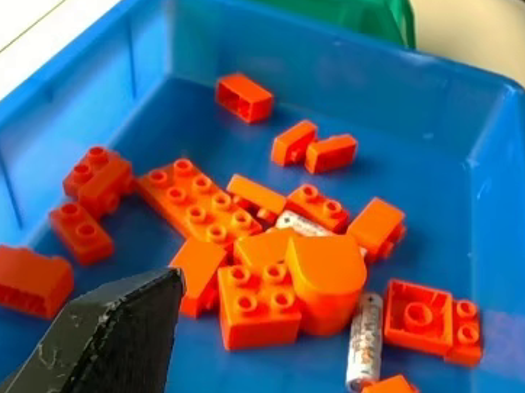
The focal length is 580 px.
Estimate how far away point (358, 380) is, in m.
0.22
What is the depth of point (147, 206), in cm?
27.8
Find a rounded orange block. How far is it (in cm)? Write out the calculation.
Location: (327, 267)
Opposite edges: (325, 237), (329, 334)
Size in pixels = sqrt((329 - 325)^2 + (334 - 237)^2) = 97 px
Physical size ≈ 4.1 cm
Distance = focal length * physical size / size in pixels = 580 * 4.1 / 97 = 24.5 cm
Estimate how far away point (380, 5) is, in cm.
34.9
